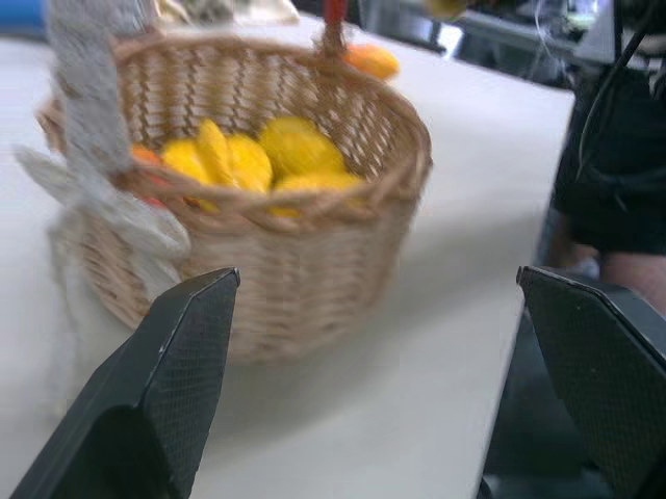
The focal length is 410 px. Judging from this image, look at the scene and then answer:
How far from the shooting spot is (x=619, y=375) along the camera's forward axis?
2.61 inches

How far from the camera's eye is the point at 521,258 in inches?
12.89

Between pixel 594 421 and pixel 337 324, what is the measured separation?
6.04 inches

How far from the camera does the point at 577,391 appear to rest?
7.8cm

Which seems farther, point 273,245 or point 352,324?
point 352,324

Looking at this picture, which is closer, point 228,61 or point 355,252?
point 355,252

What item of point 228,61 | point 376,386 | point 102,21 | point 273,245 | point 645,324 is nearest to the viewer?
point 645,324

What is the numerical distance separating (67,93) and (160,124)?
179mm

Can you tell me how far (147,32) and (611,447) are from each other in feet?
1.989

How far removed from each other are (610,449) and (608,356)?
1.6 centimetres

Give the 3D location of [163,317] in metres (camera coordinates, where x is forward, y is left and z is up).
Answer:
(0.070, 0.029, -0.011)

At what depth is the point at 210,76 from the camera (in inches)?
11.30

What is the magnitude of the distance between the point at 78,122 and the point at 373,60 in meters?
0.491

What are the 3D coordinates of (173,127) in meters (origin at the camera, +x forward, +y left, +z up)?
(0.288, 0.113, 0.088)

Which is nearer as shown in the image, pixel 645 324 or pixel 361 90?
pixel 645 324

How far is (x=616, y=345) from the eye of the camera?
6.7 cm

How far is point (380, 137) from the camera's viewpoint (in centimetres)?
28.4

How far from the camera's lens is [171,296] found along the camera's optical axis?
3.02 inches

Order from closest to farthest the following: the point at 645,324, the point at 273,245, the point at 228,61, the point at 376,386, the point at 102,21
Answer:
1. the point at 645,324
2. the point at 102,21
3. the point at 273,245
4. the point at 376,386
5. the point at 228,61

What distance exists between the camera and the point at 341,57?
282 mm

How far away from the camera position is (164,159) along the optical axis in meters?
0.258

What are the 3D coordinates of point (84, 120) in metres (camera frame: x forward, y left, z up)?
(0.118, 0.072, 0.038)
